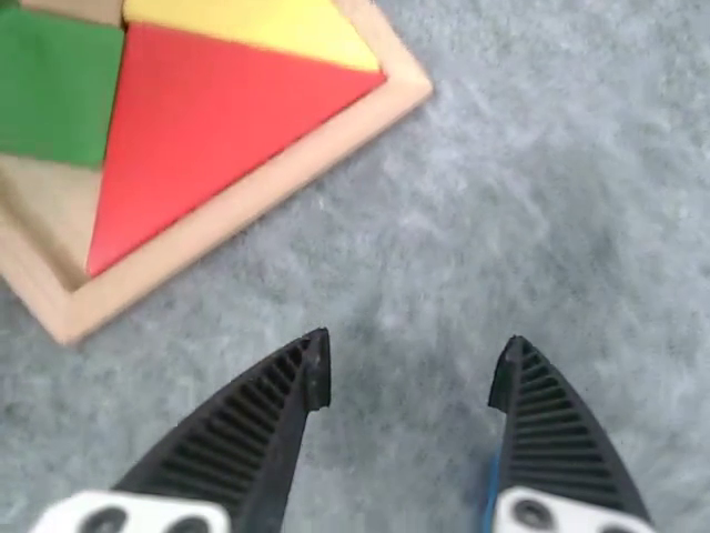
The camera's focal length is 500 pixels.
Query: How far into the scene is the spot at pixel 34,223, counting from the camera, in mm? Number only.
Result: 130
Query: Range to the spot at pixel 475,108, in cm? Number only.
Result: 15.5
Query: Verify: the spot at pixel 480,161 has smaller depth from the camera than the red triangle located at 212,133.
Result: no
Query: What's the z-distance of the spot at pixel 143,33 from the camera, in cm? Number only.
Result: 12.9
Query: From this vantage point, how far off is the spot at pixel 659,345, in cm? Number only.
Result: 16.1
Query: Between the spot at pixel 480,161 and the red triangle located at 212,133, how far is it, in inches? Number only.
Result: 3.1
